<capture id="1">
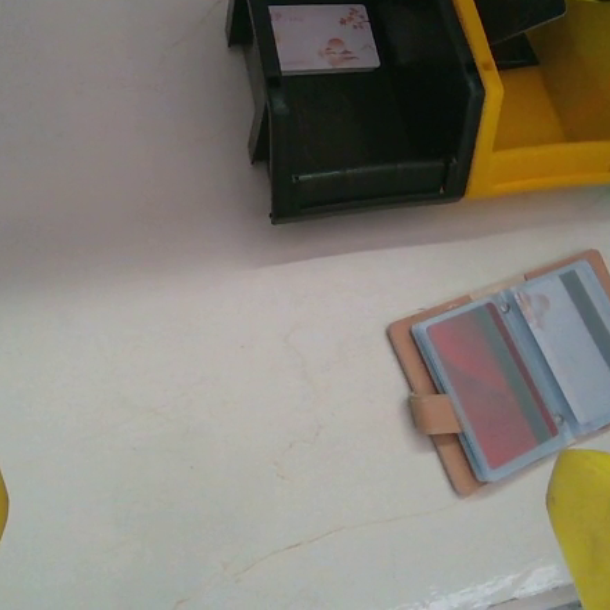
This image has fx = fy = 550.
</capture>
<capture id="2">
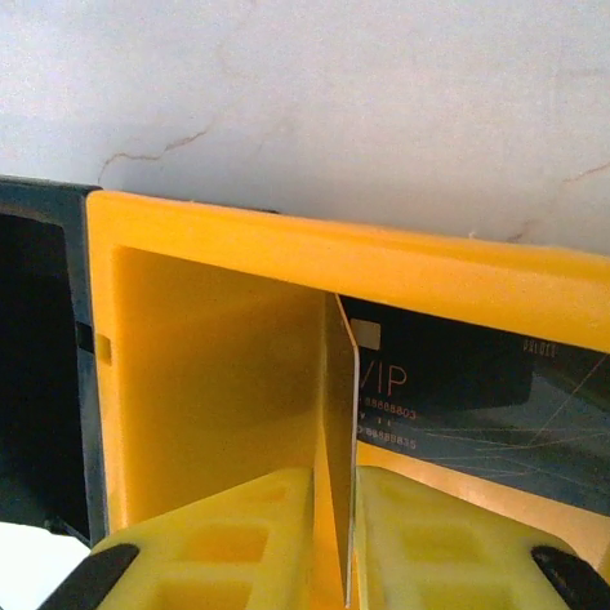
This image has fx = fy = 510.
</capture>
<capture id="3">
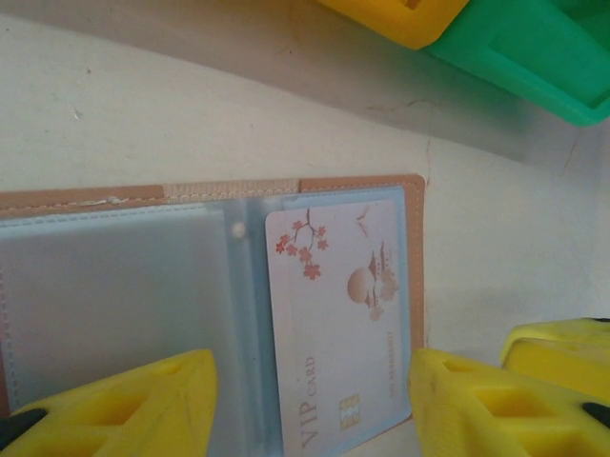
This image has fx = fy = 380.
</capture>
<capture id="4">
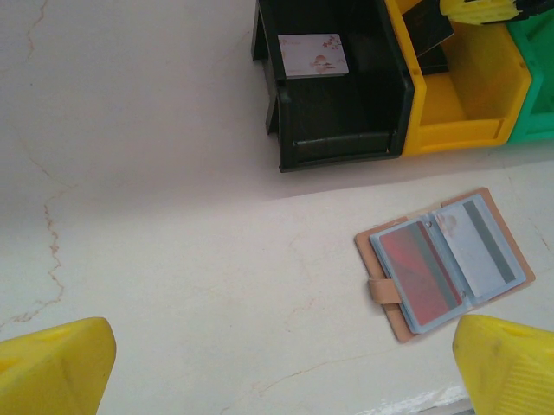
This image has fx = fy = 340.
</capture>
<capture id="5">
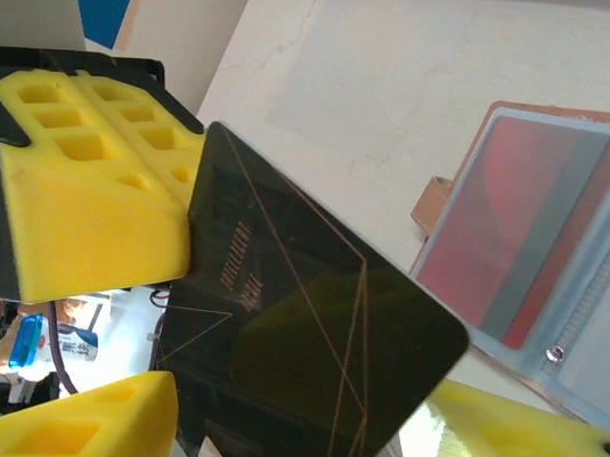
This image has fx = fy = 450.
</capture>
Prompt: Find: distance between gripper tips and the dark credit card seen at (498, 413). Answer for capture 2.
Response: 0.062 m

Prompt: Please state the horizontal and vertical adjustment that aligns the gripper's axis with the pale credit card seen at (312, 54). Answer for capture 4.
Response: right: 0.035 m, then up: 0.062 m

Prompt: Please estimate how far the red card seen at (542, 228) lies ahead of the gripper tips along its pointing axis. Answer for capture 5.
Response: 0.082 m

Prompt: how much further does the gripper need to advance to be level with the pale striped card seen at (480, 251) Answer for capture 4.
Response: 0.210 m

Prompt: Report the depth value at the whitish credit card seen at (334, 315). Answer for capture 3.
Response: 0.132 m

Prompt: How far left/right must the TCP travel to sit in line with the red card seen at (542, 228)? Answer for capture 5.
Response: right: 0.096 m

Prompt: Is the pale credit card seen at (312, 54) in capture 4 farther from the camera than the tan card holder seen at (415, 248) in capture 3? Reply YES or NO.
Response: YES

